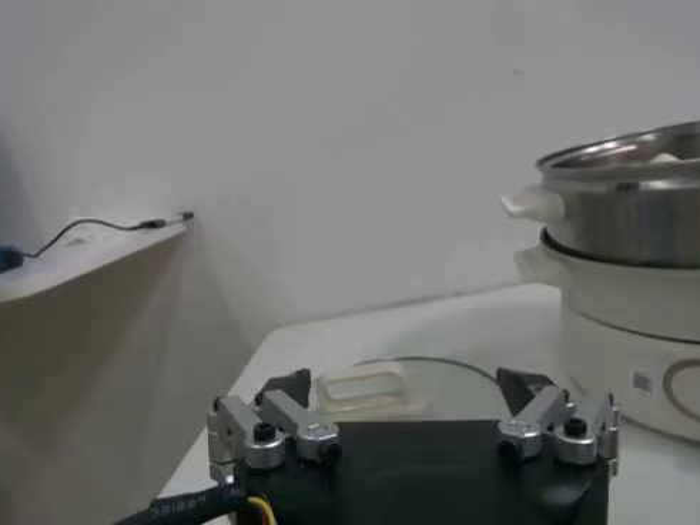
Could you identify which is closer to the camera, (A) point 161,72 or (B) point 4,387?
(A) point 161,72

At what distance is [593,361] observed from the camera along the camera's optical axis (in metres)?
0.384

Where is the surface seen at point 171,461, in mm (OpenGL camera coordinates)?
(-342, -383, -918)

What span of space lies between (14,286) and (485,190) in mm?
613

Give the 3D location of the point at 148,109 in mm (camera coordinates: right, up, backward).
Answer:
(-310, 237, -746)

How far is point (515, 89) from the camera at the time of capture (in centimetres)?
67.4

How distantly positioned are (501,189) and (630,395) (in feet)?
1.379

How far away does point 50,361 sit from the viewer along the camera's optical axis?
888 mm

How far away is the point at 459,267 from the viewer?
0.756m

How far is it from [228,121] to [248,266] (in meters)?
0.231

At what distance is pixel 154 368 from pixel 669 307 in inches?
32.13

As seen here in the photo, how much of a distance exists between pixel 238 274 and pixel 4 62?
47.8 centimetres

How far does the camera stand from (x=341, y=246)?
2.522 feet

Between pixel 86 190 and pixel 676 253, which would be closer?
pixel 676 253

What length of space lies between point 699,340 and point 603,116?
47.0 cm

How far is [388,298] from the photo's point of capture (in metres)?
0.784

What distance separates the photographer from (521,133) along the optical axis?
0.689m

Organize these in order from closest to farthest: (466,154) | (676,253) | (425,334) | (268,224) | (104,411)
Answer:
(676,253)
(425,334)
(466,154)
(268,224)
(104,411)

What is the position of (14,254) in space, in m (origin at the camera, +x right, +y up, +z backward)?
(-0.434, 0.010, -0.633)

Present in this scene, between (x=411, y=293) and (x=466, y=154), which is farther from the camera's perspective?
(x=411, y=293)

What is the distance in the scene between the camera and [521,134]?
0.690m

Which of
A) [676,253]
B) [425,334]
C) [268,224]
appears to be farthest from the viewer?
[268,224]

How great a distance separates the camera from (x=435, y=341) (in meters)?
0.626
